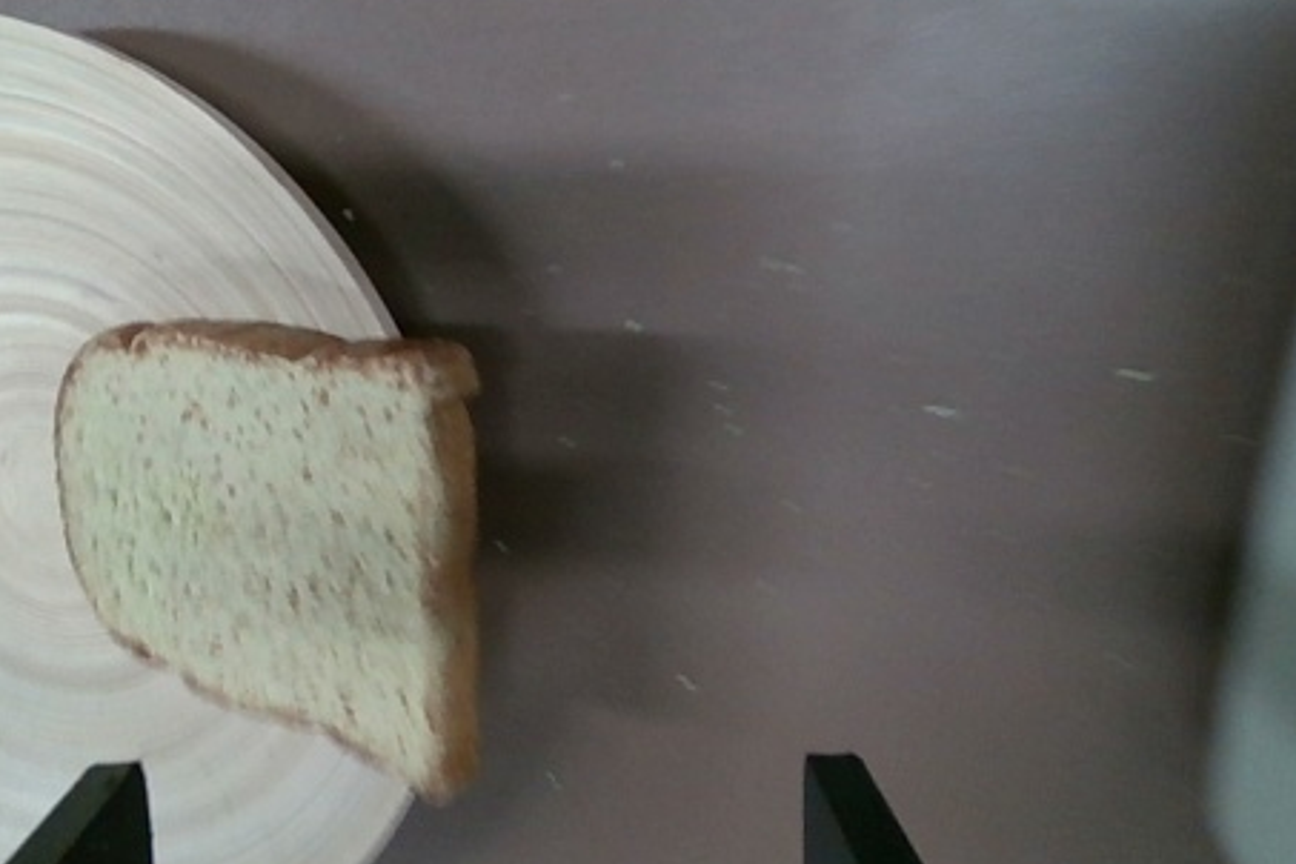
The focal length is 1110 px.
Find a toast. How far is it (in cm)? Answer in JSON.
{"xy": [273, 539], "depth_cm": 30.1}
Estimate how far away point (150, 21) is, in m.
0.325
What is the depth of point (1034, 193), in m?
0.275
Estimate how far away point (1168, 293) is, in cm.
27.3
